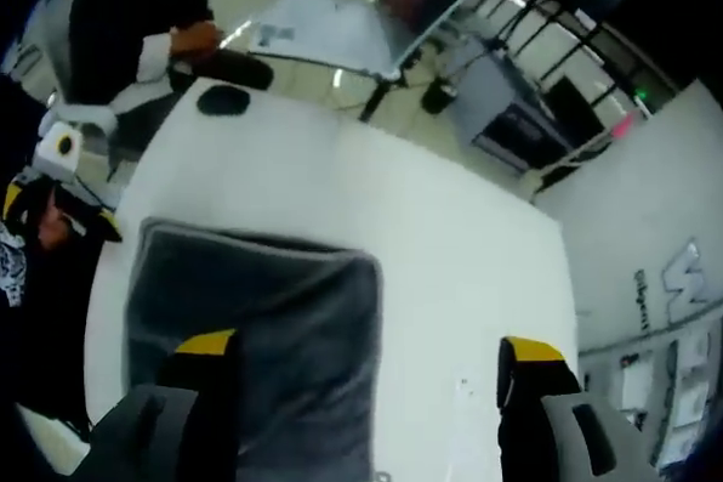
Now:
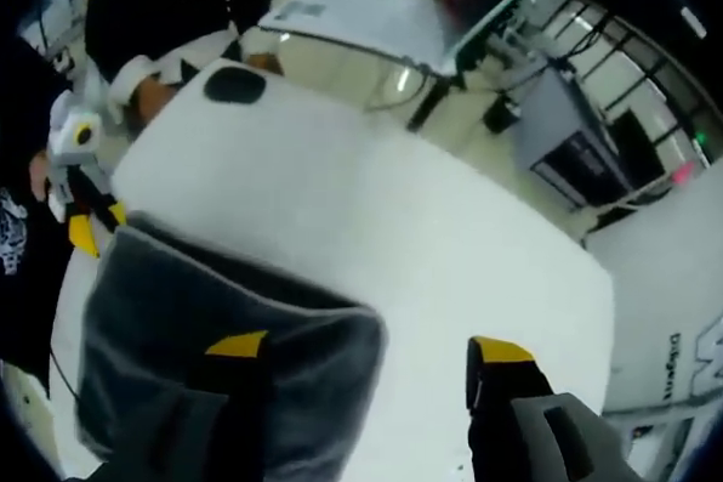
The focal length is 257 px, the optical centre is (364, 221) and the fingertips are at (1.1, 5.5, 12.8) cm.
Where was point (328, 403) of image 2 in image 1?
[349, 334]
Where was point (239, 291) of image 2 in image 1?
[263, 253]
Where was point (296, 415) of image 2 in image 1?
[327, 348]
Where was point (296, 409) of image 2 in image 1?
[326, 342]
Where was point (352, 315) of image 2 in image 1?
[353, 258]
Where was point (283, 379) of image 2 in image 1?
[308, 319]
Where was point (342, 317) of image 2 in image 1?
[347, 261]
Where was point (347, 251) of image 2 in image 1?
[340, 215]
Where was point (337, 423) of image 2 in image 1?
[360, 349]
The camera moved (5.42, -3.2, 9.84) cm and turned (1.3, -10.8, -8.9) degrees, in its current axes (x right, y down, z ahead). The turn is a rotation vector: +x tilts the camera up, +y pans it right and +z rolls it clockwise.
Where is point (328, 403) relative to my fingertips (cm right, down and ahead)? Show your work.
Same point in image 1: (349, 334)
Lens distortion: too large to triangulate
Depth by eye ~ 21.0 cm
Right of the camera ~ -3.7 cm
Down from the camera ~ 18.4 cm
From the fingertips = (right, down, depth) - fingertips = (-3.7, 18.4, 21.0) - (1.1, 5.5, 12.8) = (-4.8, 12.9, 8.2) cm
Is that point where the fingertips would close? no
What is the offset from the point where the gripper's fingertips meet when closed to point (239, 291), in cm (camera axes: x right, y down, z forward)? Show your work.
Same point in image 1: (263, 253)
Lens distortion: too large to triangulate
Depth by eye ~ 22.1 cm
Right of the camera ~ -12.1 cm
Down from the camera ~ 6.8 cm
From the fingertips = (right, down, depth) - fingertips = (-12.1, 6.8, 22.1) - (1.1, 5.5, 12.8) = (-13.2, 1.3, 9.3) cm
Is that point where the fingertips would close? no
